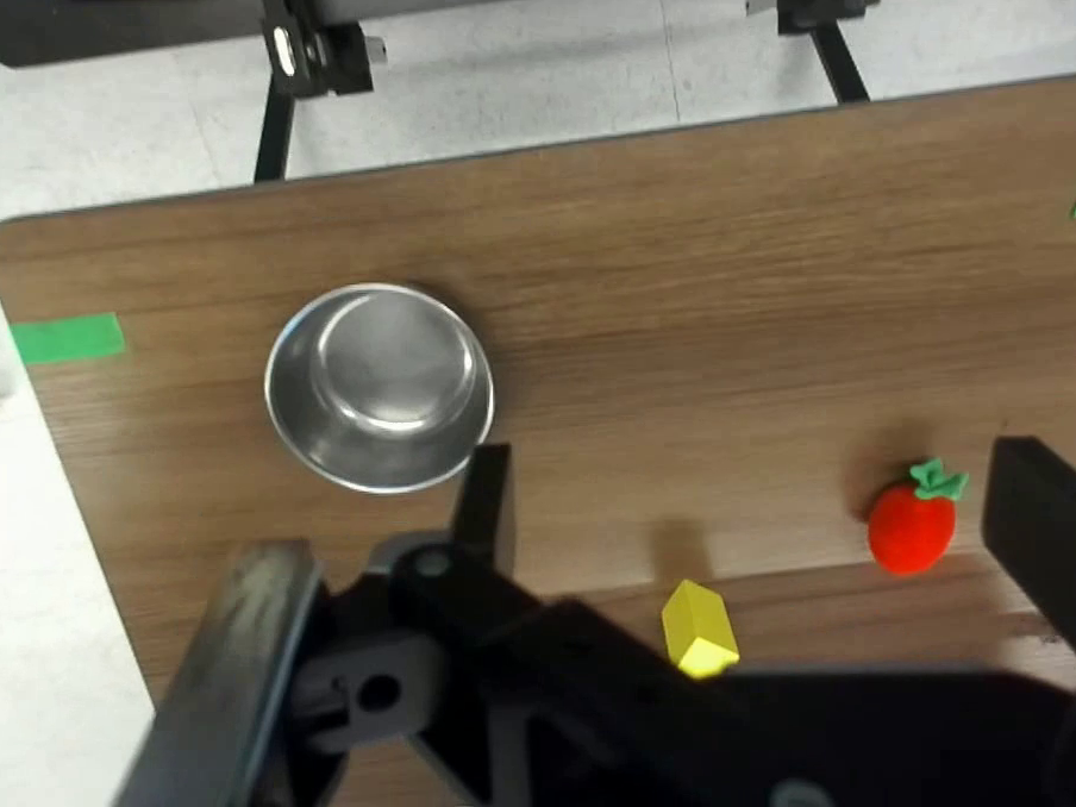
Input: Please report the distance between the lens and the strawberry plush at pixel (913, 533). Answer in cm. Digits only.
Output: 52.3
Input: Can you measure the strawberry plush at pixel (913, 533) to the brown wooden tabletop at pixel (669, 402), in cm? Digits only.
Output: 16.6
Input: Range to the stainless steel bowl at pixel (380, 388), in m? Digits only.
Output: 0.511
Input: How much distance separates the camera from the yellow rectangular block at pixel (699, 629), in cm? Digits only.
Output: 52.0
